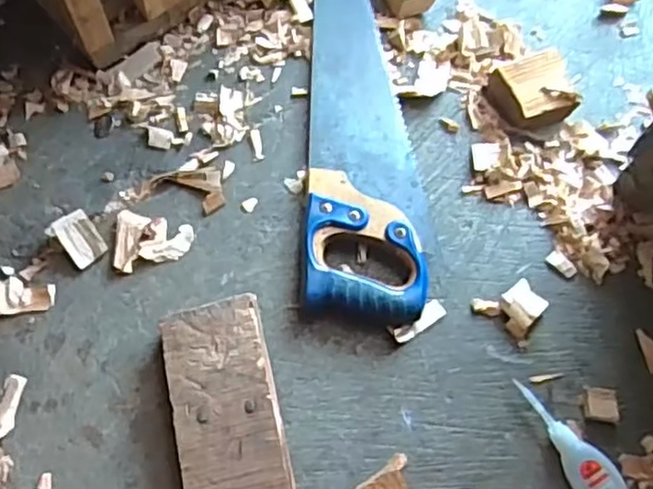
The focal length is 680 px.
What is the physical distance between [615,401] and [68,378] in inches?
17.48

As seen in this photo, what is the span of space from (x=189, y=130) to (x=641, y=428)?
1.539 feet

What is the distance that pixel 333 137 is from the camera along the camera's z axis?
0.64 meters

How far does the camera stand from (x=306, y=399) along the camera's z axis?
0.56 metres

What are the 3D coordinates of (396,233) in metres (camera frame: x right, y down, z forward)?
(0.060, -0.010, 0.591)

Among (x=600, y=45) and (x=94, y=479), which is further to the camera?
(x=600, y=45)

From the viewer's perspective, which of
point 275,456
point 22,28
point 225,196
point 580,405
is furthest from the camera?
point 22,28

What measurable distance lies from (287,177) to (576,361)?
0.30 meters

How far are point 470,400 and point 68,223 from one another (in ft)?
1.23

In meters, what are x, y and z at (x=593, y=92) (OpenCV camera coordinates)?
(0.263, -0.151, 0.680)

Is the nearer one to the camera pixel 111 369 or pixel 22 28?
pixel 111 369

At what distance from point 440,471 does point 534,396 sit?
9.6 centimetres

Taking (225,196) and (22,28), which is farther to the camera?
(22,28)

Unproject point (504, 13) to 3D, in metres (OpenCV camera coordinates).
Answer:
(0.186, -0.242, 0.714)

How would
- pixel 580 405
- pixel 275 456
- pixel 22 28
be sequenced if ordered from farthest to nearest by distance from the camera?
pixel 22 28 → pixel 580 405 → pixel 275 456

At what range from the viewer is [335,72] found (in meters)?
0.67

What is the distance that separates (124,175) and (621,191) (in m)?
0.45

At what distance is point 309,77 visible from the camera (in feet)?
2.21

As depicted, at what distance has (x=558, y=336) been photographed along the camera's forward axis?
0.59 metres

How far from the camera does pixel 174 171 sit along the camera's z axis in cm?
63.6

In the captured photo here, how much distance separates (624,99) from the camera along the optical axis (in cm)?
67.8

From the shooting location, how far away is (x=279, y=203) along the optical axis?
2.064 ft

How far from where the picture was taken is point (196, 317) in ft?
1.81
